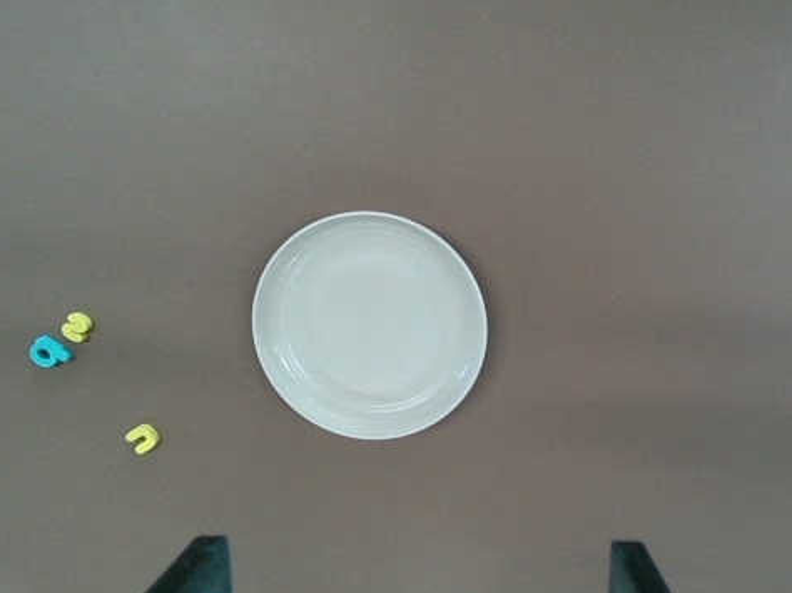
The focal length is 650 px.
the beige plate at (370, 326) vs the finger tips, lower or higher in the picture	Higher
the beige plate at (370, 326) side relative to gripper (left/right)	Left
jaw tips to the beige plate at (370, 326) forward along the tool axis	40.5 cm
